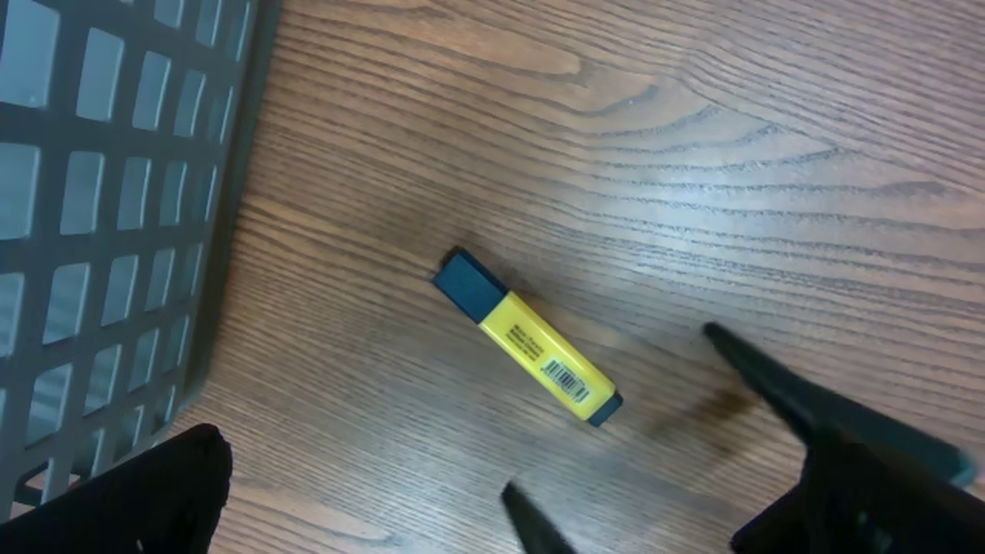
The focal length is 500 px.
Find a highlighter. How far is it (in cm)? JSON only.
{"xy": [579, 385], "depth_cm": 25.4}
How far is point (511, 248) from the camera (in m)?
0.263
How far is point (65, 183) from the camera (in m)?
0.147
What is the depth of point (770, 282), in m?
0.253
